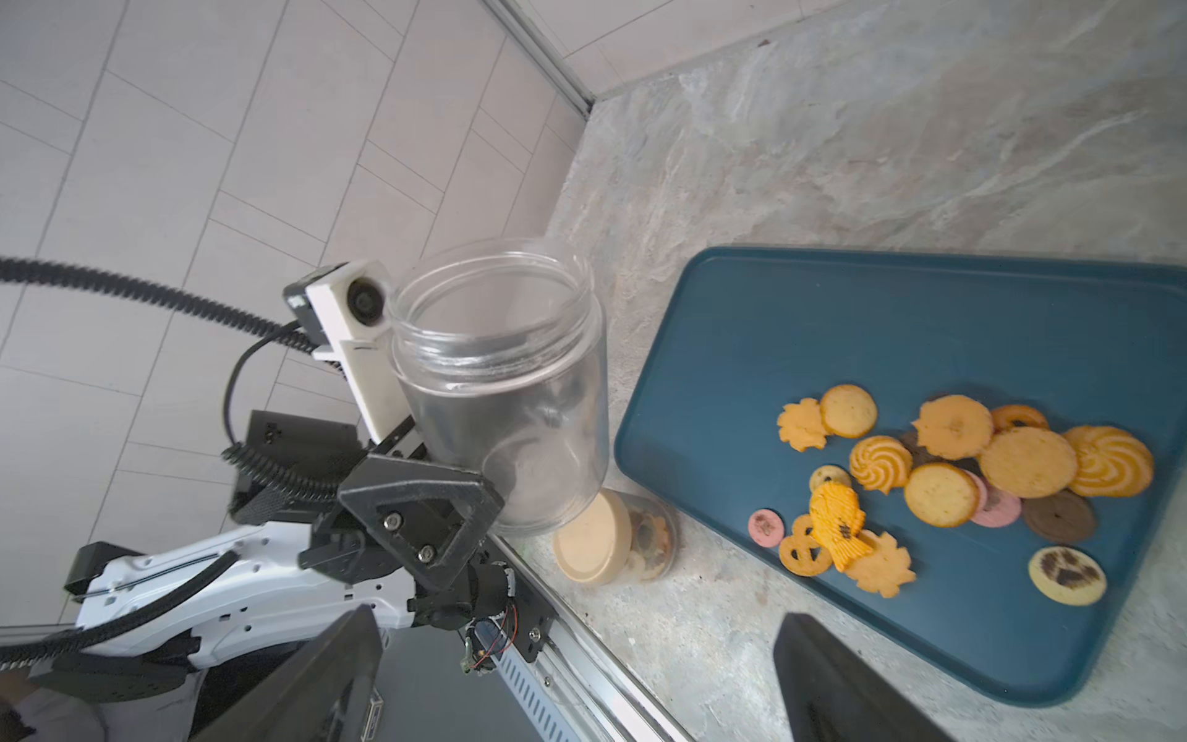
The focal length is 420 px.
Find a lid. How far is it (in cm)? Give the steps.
Location: (591, 545)
Edges: (565, 574), (628, 513)
Span in pixels = √((628 − 565)² + (574 − 513)²) = 88 px
True span ≈ 8.3 cm
Depth = focal length × true span ÷ span in pixels = 420 × 8.3 ÷ 88 = 39.6 cm
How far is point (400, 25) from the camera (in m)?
0.62
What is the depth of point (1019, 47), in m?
0.34
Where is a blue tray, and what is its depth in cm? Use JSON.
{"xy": [1061, 336], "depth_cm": 28.4}
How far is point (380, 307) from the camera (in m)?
0.22
